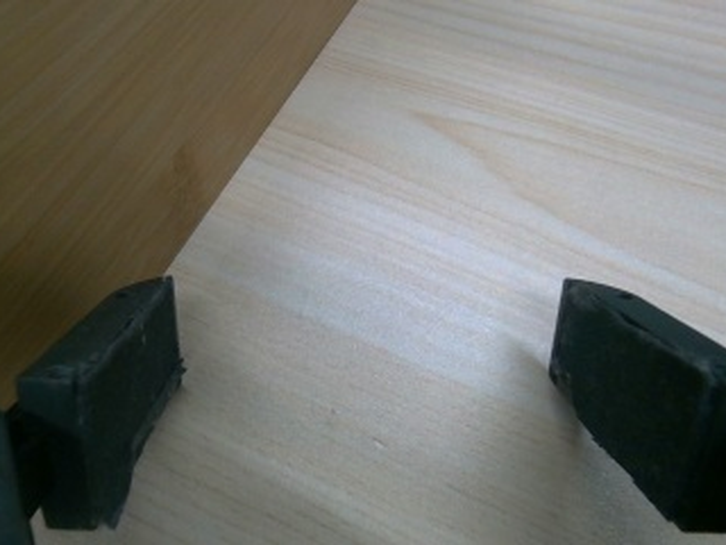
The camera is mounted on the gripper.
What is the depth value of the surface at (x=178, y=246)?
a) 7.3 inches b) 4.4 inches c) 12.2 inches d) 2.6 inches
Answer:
b) 4.4 inches
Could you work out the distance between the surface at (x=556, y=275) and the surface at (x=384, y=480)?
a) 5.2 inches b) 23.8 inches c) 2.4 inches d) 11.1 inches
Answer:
c) 2.4 inches
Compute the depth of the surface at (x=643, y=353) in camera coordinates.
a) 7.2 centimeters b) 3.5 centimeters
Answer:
a) 7.2 centimeters
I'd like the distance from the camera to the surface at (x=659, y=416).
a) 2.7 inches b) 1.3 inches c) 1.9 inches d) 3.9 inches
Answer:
a) 2.7 inches
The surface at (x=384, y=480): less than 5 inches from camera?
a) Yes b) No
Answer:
a) Yes
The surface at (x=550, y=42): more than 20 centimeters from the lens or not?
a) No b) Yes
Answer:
a) No
